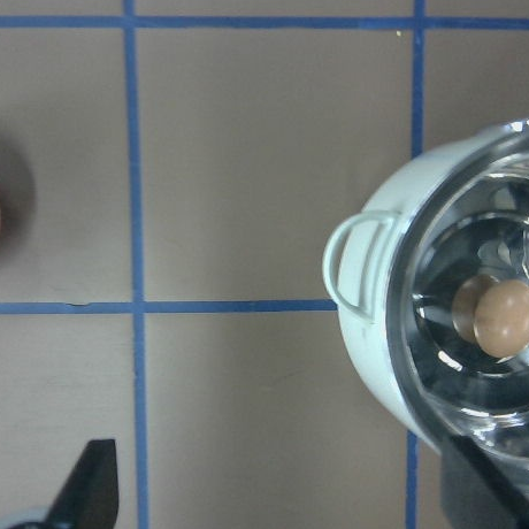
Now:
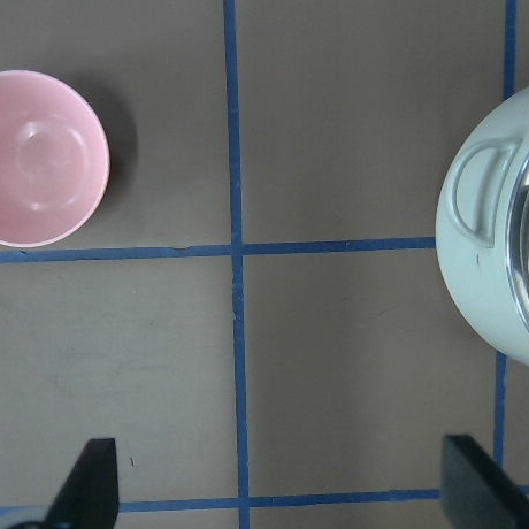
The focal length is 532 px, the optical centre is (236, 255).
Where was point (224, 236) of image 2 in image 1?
[125, 293]
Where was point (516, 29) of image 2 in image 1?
[426, 88]
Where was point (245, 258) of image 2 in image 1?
[146, 316]
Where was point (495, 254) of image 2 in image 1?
[375, 330]
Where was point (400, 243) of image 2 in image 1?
[307, 303]
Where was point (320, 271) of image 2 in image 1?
[224, 331]
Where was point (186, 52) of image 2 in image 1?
[88, 104]
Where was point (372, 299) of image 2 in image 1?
[277, 361]
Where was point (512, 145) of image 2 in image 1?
[391, 218]
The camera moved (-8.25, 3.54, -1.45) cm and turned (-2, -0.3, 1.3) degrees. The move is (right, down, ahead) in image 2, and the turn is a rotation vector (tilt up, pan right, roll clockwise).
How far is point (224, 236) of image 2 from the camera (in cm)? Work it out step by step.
Match in image 1: (125, 293)
Lens distortion: small
With the camera's turn undone = (125, 293) rotated by (2, 0.3, -1.3) degrees = (129, 277)
Shift in x = 129 - 224 = -95 px
Pixels from centre = 129 - 236 = -107 px
Depth = (focal length * move right - pixels from centre * move ahead) / shift = (532 * (-8.25) - (-107) * (-1.45)) / (-95) = (-4389 - 155.15) / (-95) = -4544.15 / (-95) = 47.8 cm
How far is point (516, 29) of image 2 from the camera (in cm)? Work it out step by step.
Match in image 1: (426, 88)
Lens distortion: small
With the camera's turn undone = (426, 88) rotated by (2, 0.3, -1.3) degrees = (427, 63)
Shift in x = 427 - 516 = -89 px
Pixels from centre = 427 - 236 = 191 px
Depth = (focal length * move right - pixels from centre * move ahead) / shift = (532 * (-8.25) - 191 * (-1.45)) / (-89) = (-4389 - (-276.95)) / (-89) = -4112.05 / (-89) = 46.2 cm
